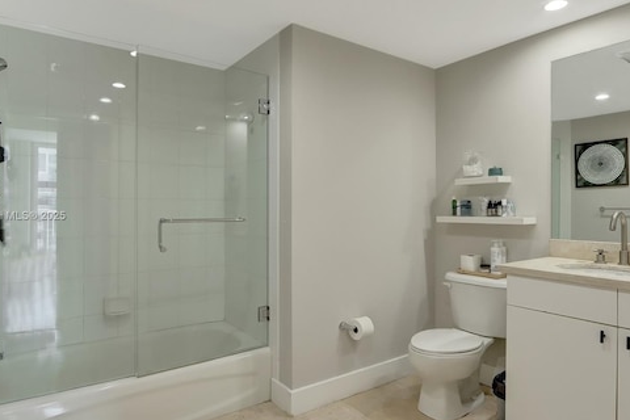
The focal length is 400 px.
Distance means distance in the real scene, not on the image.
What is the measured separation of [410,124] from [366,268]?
3.63 ft

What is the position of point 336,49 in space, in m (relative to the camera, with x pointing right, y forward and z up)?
(0.14, 2.54, 1.01)

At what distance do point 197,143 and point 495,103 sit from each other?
207cm

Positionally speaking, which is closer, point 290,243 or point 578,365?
point 578,365

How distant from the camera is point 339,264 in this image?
2.54 m

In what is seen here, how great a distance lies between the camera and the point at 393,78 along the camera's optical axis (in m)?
2.83

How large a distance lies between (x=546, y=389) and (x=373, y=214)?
1.37m

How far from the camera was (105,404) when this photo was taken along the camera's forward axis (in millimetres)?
1987

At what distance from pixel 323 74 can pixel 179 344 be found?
1903 millimetres

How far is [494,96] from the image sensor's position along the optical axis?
105 inches

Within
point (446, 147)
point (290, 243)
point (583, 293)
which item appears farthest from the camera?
point (446, 147)

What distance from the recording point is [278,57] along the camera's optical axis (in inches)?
96.7

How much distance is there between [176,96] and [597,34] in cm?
255

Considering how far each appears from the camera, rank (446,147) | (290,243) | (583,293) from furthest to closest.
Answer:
1. (446,147)
2. (290,243)
3. (583,293)

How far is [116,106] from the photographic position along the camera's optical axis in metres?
2.58

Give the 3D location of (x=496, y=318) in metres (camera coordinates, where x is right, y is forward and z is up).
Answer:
(1.08, 2.35, -0.64)

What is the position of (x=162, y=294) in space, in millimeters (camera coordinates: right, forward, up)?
(-1005, 2631, -558)

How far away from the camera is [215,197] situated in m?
2.90

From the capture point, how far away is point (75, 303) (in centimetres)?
253

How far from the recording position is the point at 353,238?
2613 millimetres

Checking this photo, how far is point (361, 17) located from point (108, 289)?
231cm

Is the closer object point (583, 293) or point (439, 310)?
point (583, 293)

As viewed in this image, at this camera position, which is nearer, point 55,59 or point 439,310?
point 55,59
